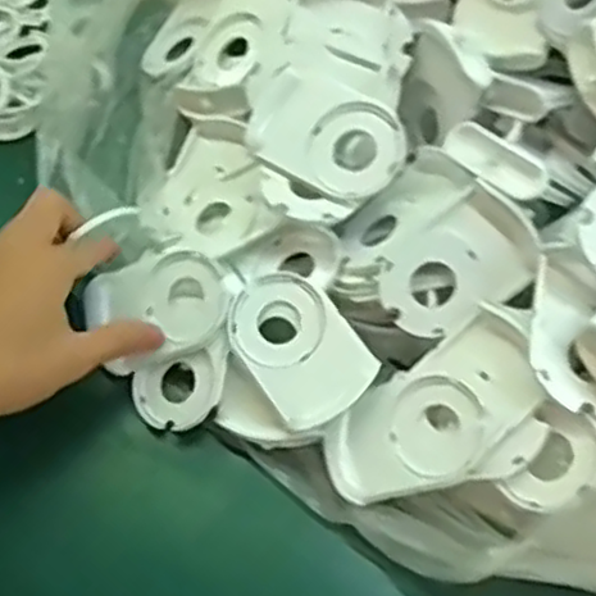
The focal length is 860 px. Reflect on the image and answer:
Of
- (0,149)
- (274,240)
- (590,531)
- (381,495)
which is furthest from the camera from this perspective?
(0,149)

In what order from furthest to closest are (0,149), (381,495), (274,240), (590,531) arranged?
(0,149) → (274,240) → (381,495) → (590,531)

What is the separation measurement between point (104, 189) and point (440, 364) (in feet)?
0.79

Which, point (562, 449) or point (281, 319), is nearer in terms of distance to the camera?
point (562, 449)

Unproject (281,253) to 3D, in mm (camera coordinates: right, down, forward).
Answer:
(-10, -26, 502)

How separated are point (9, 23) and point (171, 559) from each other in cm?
38.7

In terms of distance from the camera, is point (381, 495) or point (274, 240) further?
point (274, 240)

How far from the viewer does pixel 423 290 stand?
0.46m

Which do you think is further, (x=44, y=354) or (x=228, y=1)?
(x=228, y=1)

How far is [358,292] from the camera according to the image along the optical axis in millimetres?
467

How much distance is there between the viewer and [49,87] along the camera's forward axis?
0.57 m

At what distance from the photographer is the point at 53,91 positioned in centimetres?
56.6

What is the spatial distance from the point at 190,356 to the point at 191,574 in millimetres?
116

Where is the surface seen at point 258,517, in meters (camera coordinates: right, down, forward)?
(-0.021, 0.116, 0.448)

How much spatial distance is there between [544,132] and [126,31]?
0.30 meters

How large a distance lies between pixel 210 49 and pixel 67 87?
0.10m

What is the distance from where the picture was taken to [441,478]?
1.399 feet

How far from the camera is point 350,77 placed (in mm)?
484

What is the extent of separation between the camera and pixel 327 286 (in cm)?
47.5

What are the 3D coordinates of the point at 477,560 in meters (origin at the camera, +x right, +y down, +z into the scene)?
(0.084, 0.123, 0.405)

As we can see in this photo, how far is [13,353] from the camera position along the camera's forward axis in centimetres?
40.5

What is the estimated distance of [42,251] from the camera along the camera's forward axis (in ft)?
1.46

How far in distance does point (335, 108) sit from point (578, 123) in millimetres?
136
